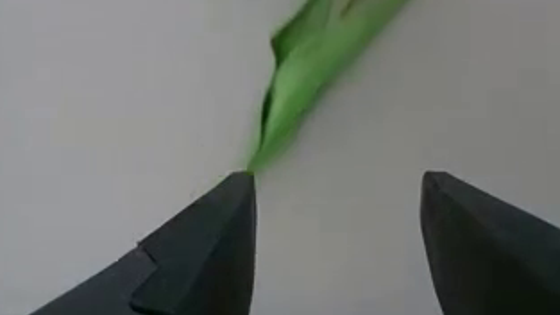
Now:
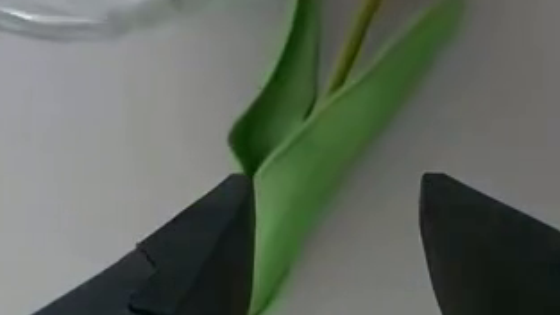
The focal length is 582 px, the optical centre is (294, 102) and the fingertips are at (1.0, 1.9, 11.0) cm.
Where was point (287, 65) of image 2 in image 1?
[311, 5]
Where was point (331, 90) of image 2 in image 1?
[336, 20]
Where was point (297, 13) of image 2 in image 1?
out of view
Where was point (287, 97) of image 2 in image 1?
[308, 22]
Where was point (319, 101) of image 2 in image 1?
[329, 23]
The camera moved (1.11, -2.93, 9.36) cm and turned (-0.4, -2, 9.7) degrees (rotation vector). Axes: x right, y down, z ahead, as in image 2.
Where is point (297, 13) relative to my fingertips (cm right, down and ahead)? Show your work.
In image 1: out of view, so can't triangulate
Estimated depth ≈ 13.3 cm
Right of the camera = (x − centre x) × depth ÷ focal length = (297 − 294) × 13.3 ÷ 582 = 0.1 cm
Down from the camera = (y − centre y) × depth ÷ focal length = (13 − 102) × 13.3 ÷ 582 = -2.0 cm
From the fingertips = (right, down, depth) − fingertips = (0.1, -2.0, 13.3) − (1.0, 1.9, 11.0) = (-0.9, -3.9, 2.3) cm
Between the fingers? no
